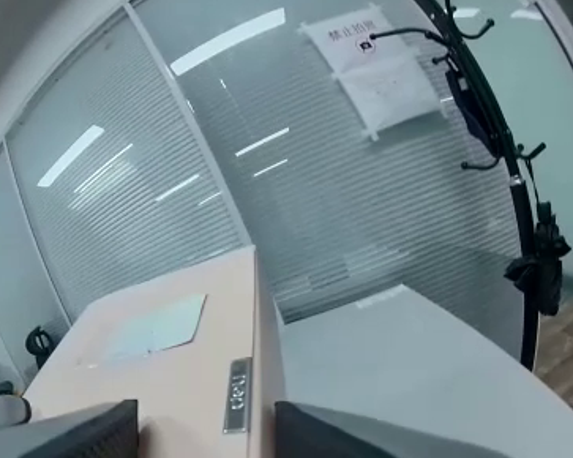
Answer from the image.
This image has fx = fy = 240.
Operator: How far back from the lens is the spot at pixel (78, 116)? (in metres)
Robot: Roughly 0.836 metres from the viewpoint.
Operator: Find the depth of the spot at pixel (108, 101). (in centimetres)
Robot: Roughly 83.7 centimetres.
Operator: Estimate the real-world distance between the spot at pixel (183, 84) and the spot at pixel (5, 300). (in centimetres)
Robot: approx 181.9 centimetres
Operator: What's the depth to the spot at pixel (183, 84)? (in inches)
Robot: Approximately 33.0 inches.
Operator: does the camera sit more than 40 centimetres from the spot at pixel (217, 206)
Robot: yes
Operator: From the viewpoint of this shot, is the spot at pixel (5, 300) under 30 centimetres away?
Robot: no
